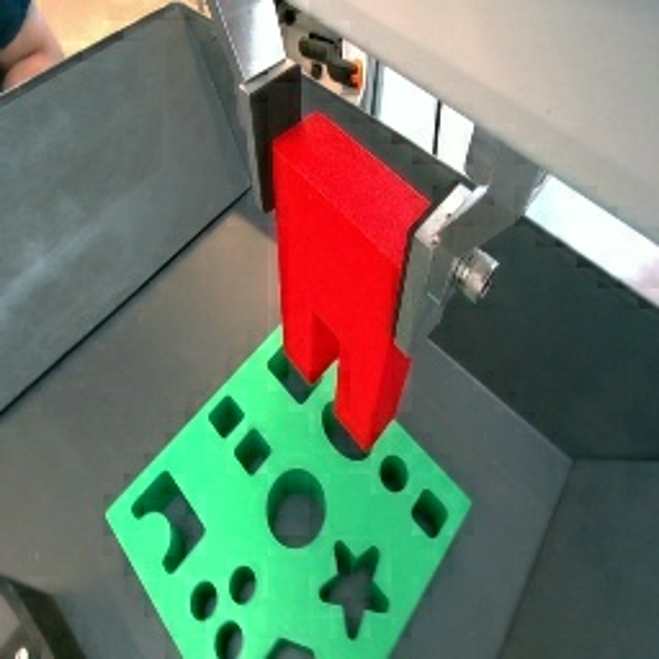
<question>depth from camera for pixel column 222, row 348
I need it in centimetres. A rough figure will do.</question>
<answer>48</answer>
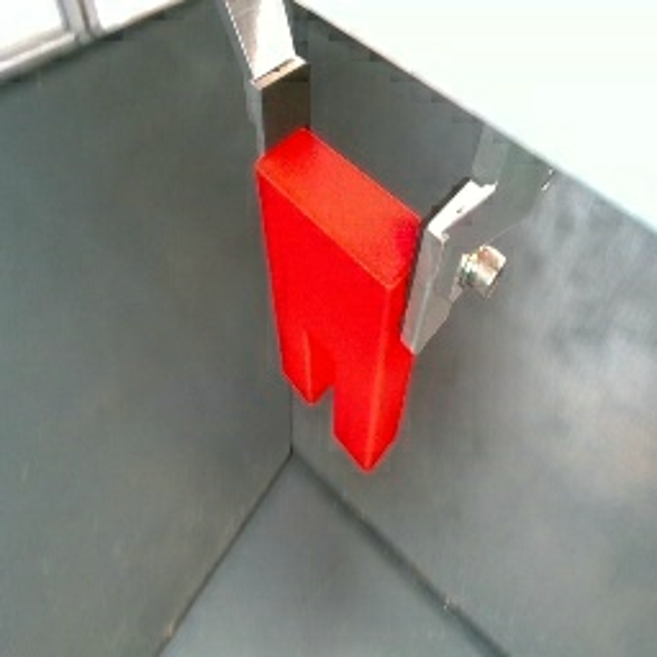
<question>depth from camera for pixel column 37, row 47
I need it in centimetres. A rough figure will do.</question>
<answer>57</answer>
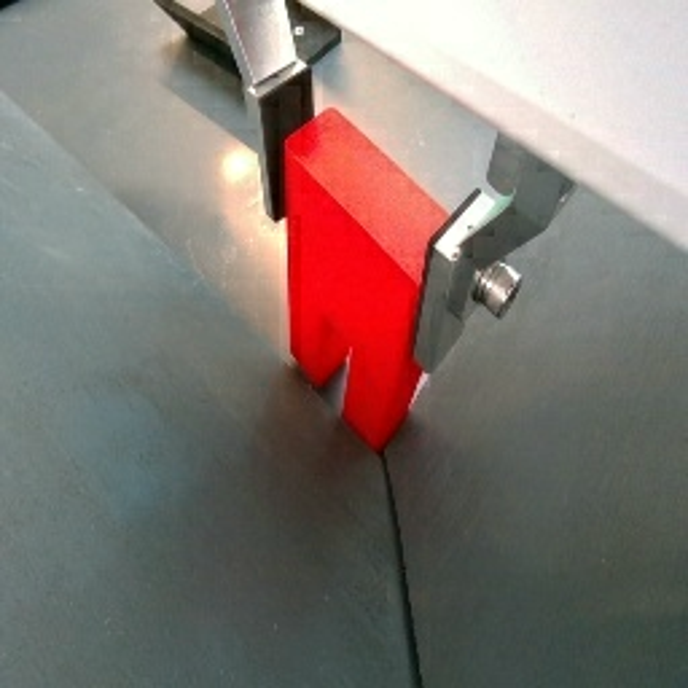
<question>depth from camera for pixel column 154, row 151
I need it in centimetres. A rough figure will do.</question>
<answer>31</answer>
